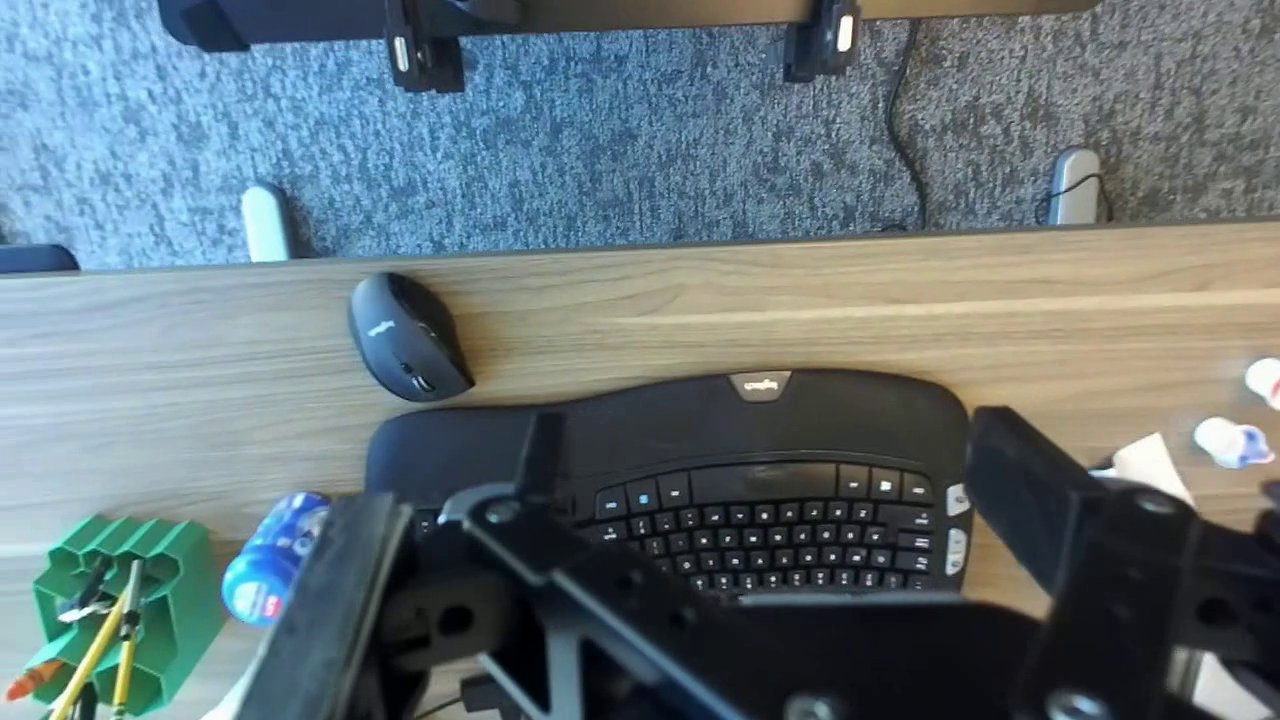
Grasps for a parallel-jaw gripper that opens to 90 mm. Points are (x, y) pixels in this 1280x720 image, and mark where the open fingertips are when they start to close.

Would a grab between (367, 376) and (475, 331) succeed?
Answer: Yes

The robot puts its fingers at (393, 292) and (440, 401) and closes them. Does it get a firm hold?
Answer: No

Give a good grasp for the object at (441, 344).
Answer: [[353, 351], [461, 309]]

